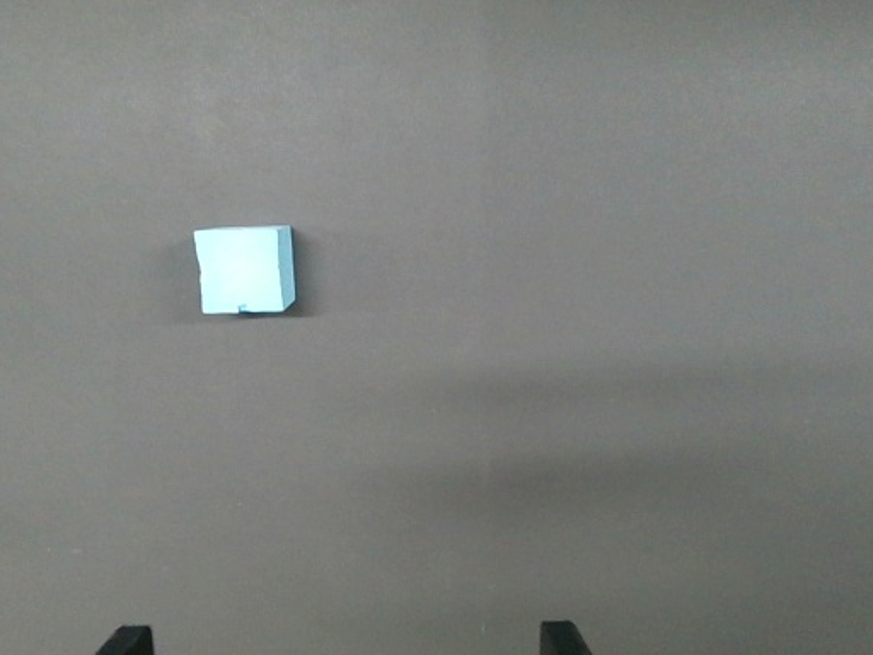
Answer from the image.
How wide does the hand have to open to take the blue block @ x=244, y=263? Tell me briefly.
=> Maybe 6.7 centimetres.
